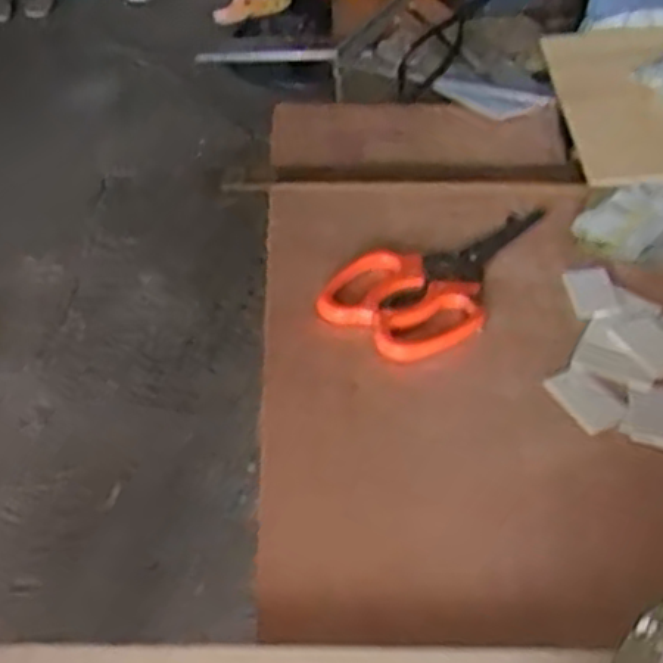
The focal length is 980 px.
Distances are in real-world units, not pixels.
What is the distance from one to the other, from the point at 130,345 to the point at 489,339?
4.068ft

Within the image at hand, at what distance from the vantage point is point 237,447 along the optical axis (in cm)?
148.3

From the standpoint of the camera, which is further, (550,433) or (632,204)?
(632,204)

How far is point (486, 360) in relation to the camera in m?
0.547

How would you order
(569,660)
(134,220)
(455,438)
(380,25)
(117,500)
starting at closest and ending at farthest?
(569,660) < (455,438) < (380,25) < (117,500) < (134,220)

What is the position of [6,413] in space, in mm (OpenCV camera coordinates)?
(-529, 133, 1592)

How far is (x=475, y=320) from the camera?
0.567 metres

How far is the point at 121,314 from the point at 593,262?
128.8 cm

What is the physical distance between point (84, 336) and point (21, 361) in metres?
0.122

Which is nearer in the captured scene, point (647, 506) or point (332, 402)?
point (647, 506)

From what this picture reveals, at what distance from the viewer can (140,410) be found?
5.200 feet

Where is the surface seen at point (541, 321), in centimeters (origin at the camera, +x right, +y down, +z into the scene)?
(12.2, -0.5, 57.1)

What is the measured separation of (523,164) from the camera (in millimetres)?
698

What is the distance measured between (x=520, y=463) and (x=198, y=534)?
98.0cm

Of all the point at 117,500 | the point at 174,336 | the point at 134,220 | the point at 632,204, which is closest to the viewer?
the point at 632,204

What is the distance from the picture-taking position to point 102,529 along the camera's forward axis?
4.571 ft

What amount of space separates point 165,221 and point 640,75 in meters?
1.300

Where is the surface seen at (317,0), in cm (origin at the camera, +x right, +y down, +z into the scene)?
(-3.6, -83.4, 251.0)

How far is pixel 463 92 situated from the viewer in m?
0.771

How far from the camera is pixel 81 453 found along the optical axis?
151.8 centimetres

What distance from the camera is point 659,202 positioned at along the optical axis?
66.6cm

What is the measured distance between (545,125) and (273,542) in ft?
1.355
